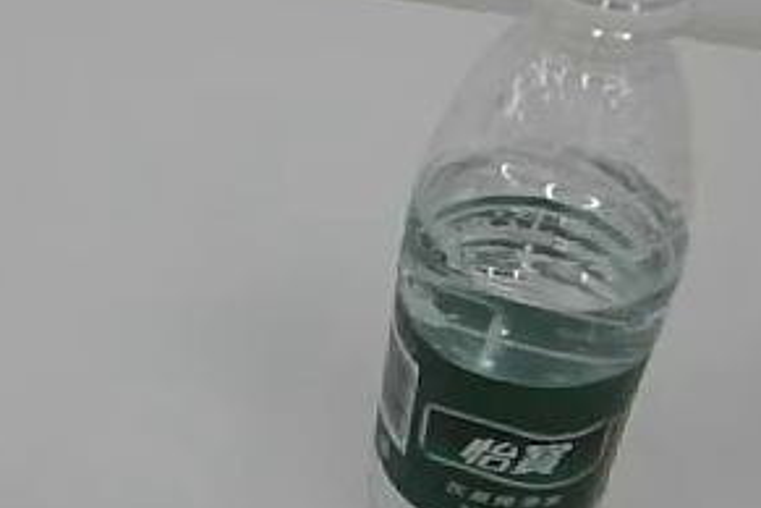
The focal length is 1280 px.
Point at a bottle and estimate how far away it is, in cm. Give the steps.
Location: (534, 381)
Edges: (412, 194), (678, 283)
Size in pixels = √((678 − 412)² + (283 − 194)²) = 280 px
True size ≈ 5.8 cm
Distance from the camera = focal length × true size ÷ size in pixels = 1280 × 5.8 ÷ 280 = 26.5 cm
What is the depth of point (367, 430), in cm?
36.9
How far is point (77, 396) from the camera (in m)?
0.372
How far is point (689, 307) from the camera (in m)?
0.417
